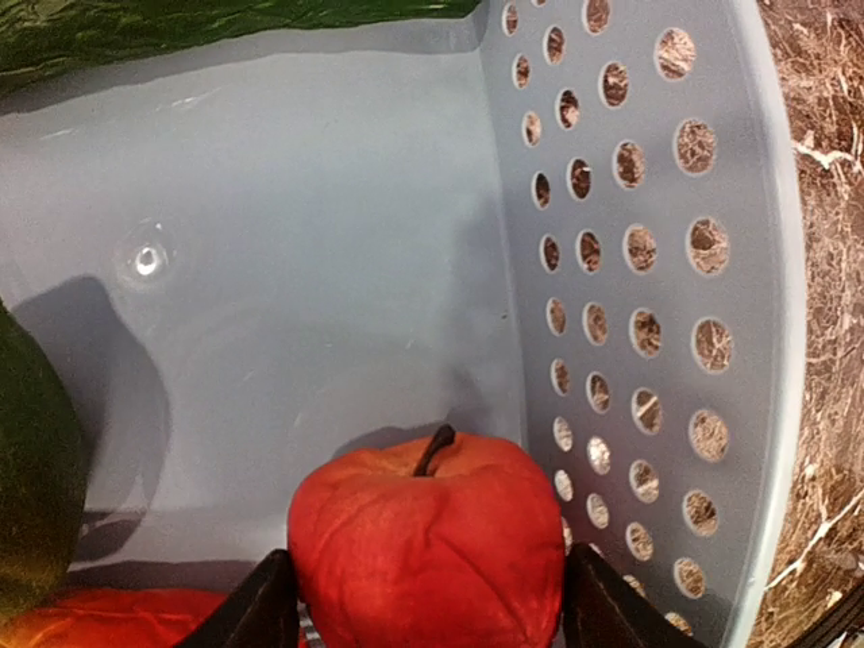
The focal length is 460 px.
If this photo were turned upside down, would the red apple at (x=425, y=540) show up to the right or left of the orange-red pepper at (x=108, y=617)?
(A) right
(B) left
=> B
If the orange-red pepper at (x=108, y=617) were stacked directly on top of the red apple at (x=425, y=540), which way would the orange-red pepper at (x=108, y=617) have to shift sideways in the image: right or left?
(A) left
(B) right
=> B
